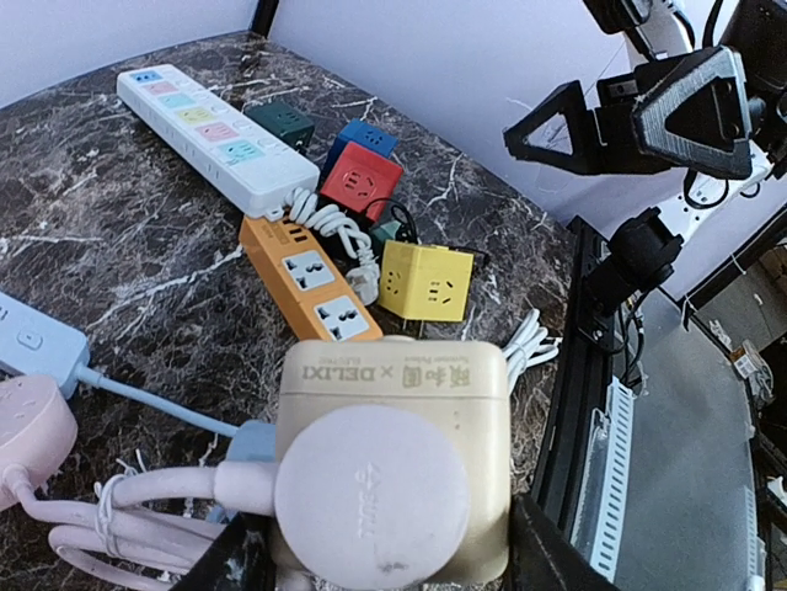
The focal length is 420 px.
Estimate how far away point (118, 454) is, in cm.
21.8
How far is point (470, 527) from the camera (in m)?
0.08
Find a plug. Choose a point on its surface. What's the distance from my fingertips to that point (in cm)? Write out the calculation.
Where the fingertips would meet: at (393, 520), depth ~ 9.2 cm
Plug: at (424, 283), depth ~ 33.0 cm
Forward = object depth - fingertip depth = 33.0 - 9.2 = 23.8 cm
Right of the fingertips ~ 3.0 cm
Down from the fingertips ~ -6.4 cm
Total distance = sqrt(forward**2 + right**2 + down**2) = sqrt(23.8**2 + 3.0**2 + (-6.4)**2) = 24.8 cm
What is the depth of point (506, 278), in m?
0.49
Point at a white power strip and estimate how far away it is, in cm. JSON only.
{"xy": [244, 160], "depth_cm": 34.2}
